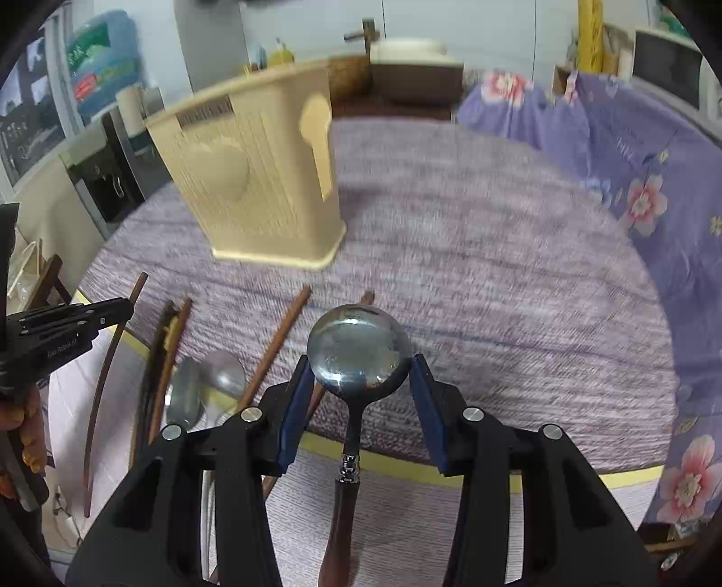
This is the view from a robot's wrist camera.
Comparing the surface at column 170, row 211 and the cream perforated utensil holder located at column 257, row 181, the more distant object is the surface at column 170, row 211.
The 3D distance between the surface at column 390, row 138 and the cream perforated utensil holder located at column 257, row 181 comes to 32 cm.
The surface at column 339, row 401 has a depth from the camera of 16 cm.
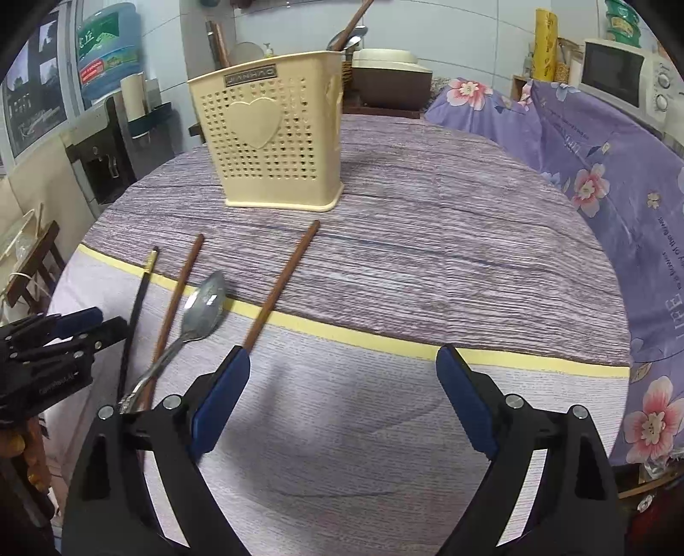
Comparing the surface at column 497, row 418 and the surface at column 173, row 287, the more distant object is the surface at column 173, row 287.
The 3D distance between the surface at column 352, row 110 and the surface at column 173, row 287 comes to 68 cm.
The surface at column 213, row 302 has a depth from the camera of 17 cm.
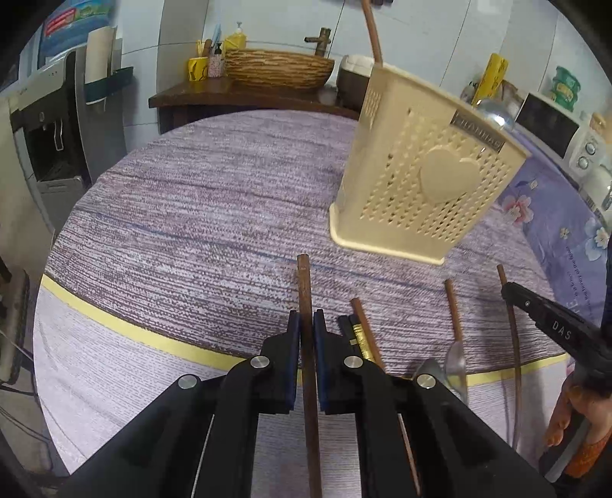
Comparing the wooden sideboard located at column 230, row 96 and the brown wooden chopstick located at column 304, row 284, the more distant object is the wooden sideboard.
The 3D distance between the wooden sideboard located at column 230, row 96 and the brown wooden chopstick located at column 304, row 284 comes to 66 cm.
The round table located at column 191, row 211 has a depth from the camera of 20 cm.
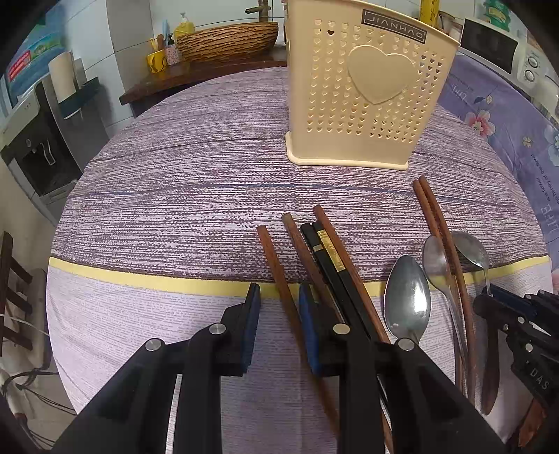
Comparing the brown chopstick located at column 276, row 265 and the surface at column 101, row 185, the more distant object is the surface at column 101, row 185.
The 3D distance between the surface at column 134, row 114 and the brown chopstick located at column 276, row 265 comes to 88 cm.
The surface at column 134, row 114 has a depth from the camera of 59 cm.
